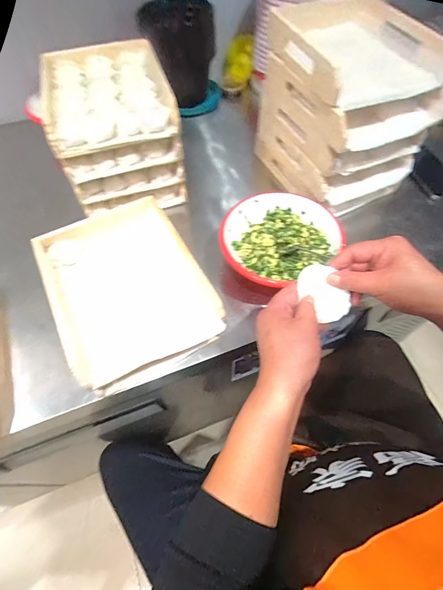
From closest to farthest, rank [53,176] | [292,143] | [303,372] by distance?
1. [303,372]
2. [292,143]
3. [53,176]

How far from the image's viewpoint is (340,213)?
606mm

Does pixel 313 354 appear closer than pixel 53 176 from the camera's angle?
Yes

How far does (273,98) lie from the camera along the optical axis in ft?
1.950

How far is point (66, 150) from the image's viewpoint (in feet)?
1.584

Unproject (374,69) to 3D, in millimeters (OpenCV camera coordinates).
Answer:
(264, -390, 539)

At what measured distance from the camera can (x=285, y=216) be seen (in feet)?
1.799

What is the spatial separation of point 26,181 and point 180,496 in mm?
706

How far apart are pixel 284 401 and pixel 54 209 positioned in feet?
2.129

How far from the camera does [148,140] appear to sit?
1.669 ft

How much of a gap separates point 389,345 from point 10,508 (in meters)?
1.239

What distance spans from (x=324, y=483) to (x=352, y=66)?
0.651m

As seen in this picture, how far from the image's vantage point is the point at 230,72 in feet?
3.060

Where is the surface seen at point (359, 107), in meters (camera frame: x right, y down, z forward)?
(0.202, -0.274, 0.456)

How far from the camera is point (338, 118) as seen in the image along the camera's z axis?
45.3cm

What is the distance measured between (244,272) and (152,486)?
0.460m

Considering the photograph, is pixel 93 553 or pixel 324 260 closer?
pixel 324 260

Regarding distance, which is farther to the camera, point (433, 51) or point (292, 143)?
point (292, 143)

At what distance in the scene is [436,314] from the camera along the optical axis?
0.349 m

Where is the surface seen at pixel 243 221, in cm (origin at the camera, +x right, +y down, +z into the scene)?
(3.8, -13.0, 54.7)

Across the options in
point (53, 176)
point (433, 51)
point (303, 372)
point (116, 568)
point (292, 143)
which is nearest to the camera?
point (303, 372)

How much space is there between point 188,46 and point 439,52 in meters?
0.515

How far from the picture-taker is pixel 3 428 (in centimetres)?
43.4
